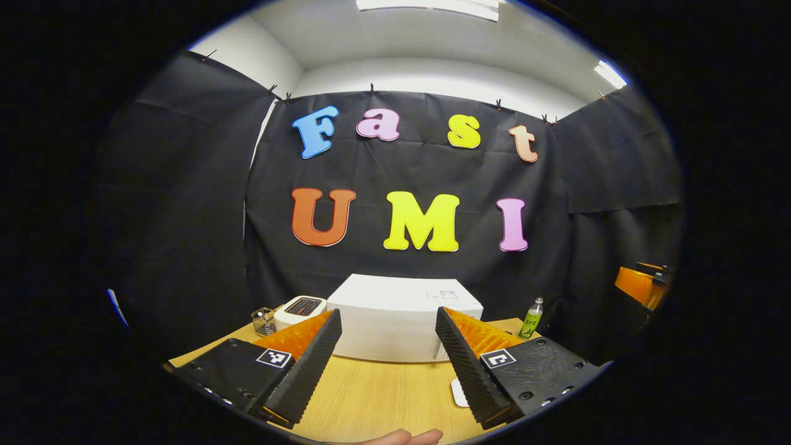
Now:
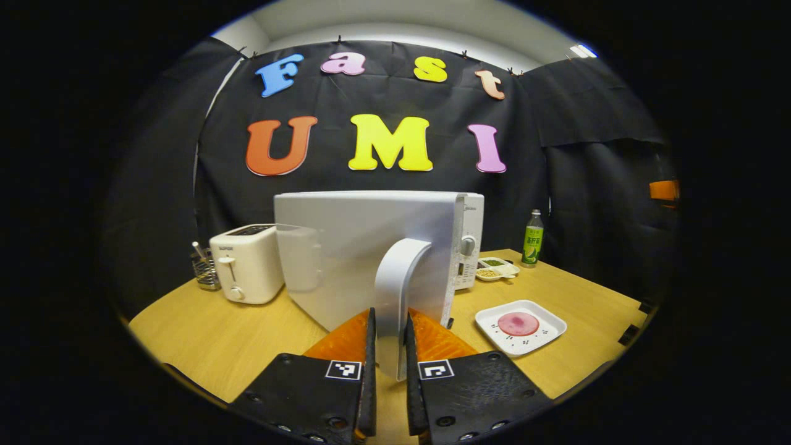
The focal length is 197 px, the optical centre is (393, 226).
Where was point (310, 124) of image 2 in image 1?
[349, 199]
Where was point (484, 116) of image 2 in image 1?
[515, 185]
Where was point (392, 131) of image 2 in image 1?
[424, 211]
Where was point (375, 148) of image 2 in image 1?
[407, 229]
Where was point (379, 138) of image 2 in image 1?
[411, 218]
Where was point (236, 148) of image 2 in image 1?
[282, 212]
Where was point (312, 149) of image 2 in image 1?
[351, 225]
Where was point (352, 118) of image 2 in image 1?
[388, 196]
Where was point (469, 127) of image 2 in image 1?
[498, 203]
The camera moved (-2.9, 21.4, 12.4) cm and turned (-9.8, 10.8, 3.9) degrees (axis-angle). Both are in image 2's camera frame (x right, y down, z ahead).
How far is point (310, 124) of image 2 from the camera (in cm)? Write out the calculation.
Match in image 1: (349, 199)
Lens distortion: too large to triangulate
Depth ≈ 65.9 cm
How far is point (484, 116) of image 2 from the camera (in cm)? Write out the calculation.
Match in image 1: (515, 185)
Lens distortion: too large to triangulate
Depth ≈ 76.7 cm
